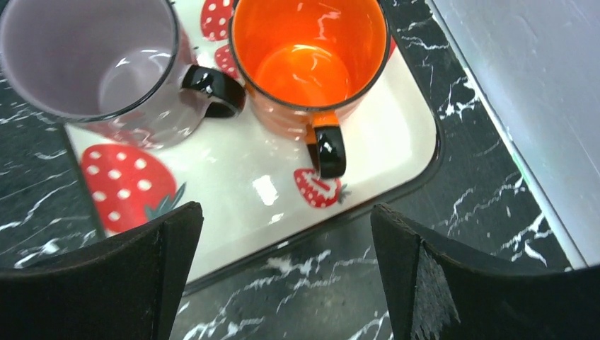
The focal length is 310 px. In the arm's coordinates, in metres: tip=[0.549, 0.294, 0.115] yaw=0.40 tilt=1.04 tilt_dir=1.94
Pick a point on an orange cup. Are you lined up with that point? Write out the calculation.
Orange cup: at (309, 45)
Where the gripper would land, going straight down: (282, 215)
Error right in the picture ≈ 0.021 m
Error up in the picture ≈ 0.134 m
Picture right, in the arm's axes = (cos(yaw), sin(yaw)) = (cos(0.40), sin(0.40)) = (0.921, 0.389)
Picture up, in the arm's axes = (-sin(yaw), cos(yaw)) = (-0.389, 0.921)
Move = error right * picture right + error up * picture up = 0.021 * (0.921, 0.389) + 0.134 * (-0.389, 0.921) = (-0.033, 0.132) m
Goal = tip + move = (0.549, 0.294) + (-0.033, 0.132) = (0.516, 0.426) m
Length of the move = sqrt((-0.033)^2 + 0.132^2) = 0.136 m
Lined up (within 0.02 m)? 0.136 >= 0.02, so no
